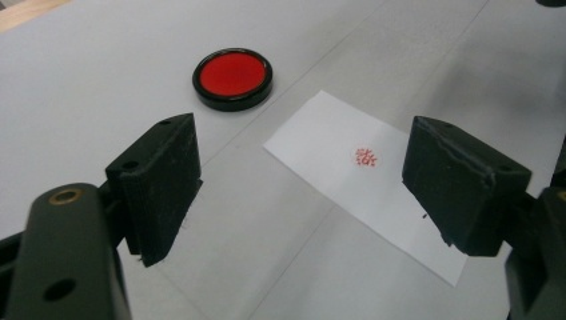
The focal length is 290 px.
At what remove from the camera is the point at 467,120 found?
0.23 meters

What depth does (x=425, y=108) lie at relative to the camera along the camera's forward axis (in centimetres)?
23.5

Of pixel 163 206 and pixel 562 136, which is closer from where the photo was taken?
pixel 163 206

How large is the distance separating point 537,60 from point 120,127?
374mm

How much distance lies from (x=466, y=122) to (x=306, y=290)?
18.0cm

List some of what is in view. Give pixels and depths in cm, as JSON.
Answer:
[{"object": "slip", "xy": [361, 180], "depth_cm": 19.9}]

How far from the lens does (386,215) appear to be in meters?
0.18

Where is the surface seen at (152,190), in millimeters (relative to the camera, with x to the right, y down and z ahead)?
(-34, 8, 76)

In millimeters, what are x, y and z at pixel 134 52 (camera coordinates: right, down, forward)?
(-146, -106, 284)

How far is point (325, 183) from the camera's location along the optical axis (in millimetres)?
198

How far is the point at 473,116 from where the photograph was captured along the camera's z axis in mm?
230

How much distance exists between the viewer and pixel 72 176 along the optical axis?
0.20 meters

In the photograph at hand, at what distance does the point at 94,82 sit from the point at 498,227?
30.7 cm

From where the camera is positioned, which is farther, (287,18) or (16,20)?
(16,20)

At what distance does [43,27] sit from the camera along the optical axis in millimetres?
313

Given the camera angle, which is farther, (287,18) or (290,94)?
(287,18)

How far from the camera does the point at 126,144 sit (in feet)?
0.72
